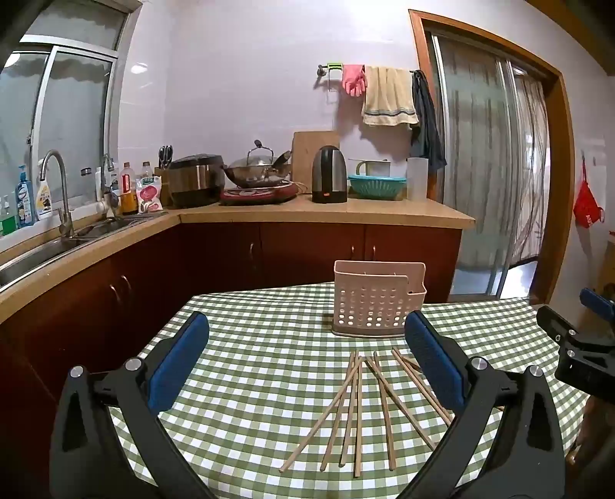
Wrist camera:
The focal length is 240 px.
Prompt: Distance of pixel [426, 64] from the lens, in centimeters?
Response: 93.6 centimeters

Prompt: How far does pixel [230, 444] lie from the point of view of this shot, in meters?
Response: 0.226 meters

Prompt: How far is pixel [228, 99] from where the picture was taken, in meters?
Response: 1.204 meters

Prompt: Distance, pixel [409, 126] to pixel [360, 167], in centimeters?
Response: 40.6 centimeters

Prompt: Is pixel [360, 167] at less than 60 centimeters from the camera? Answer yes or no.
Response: no

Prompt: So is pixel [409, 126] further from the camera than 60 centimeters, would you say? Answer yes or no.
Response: yes

